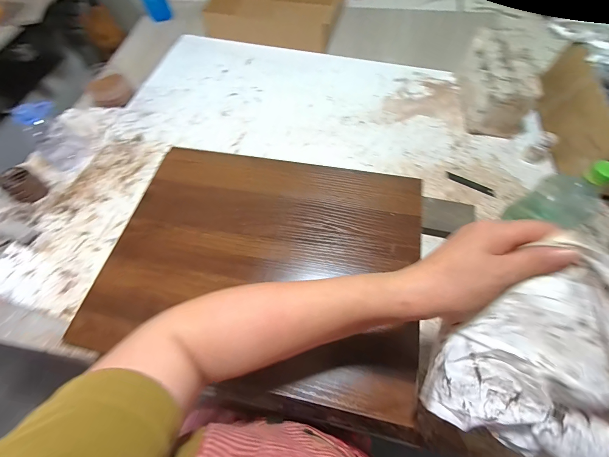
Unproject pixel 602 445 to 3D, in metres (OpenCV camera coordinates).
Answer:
(0.219, 0.159, 0.215)

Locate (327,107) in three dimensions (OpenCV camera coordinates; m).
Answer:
(0.056, -0.299, 0.722)

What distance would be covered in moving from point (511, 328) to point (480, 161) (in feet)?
1.674

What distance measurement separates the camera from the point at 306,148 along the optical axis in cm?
66.2

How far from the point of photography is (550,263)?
20.8cm

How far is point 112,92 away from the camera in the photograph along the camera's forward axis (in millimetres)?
753

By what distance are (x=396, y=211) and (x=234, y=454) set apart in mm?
341

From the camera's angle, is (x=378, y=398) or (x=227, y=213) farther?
(x=227, y=213)

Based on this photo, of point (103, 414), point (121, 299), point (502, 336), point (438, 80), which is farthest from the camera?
point (438, 80)

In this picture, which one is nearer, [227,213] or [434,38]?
[227,213]

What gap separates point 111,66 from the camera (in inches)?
33.49

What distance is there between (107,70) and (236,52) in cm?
36.3

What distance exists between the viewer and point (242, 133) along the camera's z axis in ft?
2.287

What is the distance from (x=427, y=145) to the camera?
64.9 cm

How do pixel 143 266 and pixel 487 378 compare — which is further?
pixel 143 266

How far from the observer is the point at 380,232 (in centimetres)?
41.1

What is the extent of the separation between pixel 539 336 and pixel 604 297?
5.0cm

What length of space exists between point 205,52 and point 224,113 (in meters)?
0.260

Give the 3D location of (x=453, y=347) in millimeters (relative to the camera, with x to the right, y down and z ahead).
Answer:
(124, 98, 242)

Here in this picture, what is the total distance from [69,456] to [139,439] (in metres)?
0.033

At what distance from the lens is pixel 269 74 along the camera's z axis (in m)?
0.800

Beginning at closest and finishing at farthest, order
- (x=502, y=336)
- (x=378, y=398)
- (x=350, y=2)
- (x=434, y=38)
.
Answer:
(x=502, y=336) → (x=378, y=398) → (x=434, y=38) → (x=350, y=2)

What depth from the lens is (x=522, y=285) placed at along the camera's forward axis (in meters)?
0.216
